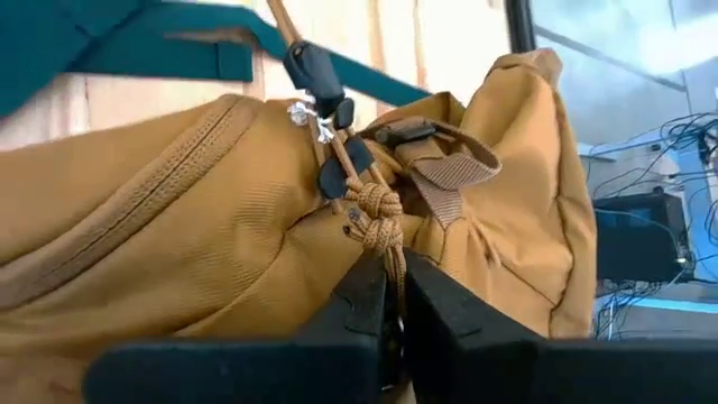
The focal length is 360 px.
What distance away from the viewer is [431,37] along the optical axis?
35.6cm

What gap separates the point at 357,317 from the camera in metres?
0.064

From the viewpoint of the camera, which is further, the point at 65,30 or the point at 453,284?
the point at 65,30

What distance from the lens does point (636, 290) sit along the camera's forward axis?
2.122m

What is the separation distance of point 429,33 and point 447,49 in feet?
0.084

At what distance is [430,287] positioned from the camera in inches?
3.02

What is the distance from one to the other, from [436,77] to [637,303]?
2495 mm

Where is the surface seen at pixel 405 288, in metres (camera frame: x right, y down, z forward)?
(0.011, 0.021, 0.086)

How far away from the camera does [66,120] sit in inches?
7.74

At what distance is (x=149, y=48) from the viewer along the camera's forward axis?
22.1 centimetres

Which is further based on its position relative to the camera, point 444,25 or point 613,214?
point 613,214

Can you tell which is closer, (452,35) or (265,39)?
(265,39)

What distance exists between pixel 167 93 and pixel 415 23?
0.238 meters

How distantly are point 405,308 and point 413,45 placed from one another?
1.022 ft

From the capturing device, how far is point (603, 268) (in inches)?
82.69

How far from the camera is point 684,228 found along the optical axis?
194.0 cm

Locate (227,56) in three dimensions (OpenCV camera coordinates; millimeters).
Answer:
(-89, -99, 245)
